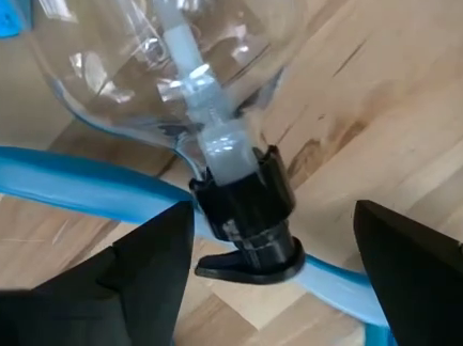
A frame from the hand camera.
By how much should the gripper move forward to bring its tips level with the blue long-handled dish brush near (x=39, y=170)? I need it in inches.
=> Still 0.7 inches.
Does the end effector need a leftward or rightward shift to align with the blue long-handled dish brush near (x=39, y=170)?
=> Going by the photo, left.
